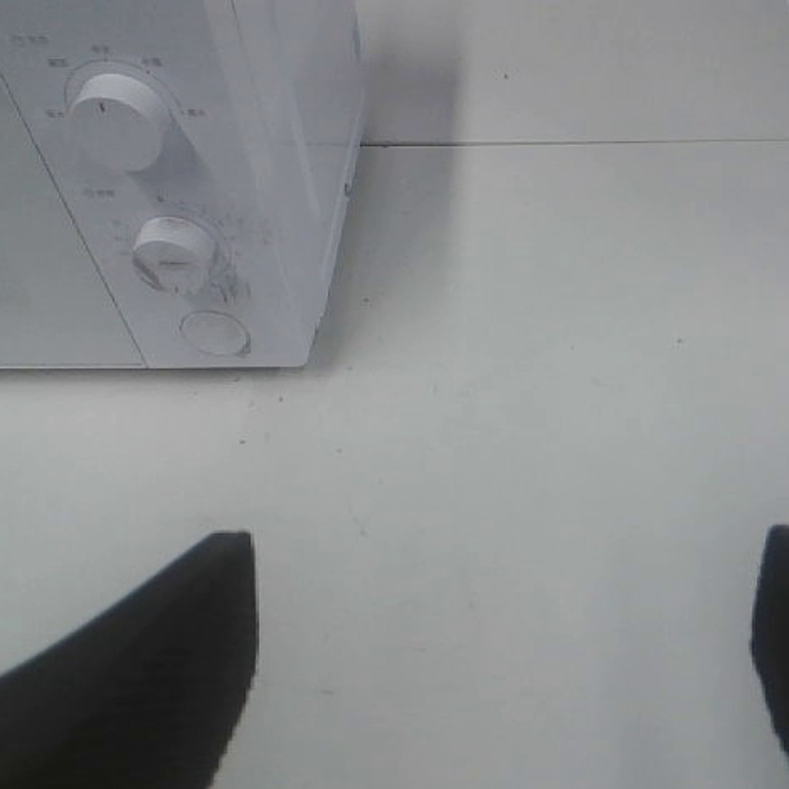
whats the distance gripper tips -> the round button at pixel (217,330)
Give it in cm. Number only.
38.0
